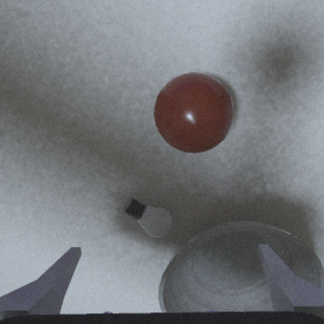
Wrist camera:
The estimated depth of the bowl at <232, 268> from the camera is twenty-three centimetres.
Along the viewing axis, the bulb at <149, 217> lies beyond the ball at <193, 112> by six centimetres.
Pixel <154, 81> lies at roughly eighteen centimetres from the camera.
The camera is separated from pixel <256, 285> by twenty-three centimetres.
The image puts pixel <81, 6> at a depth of sixteen centimetres.
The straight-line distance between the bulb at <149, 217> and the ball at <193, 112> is nine centimetres.
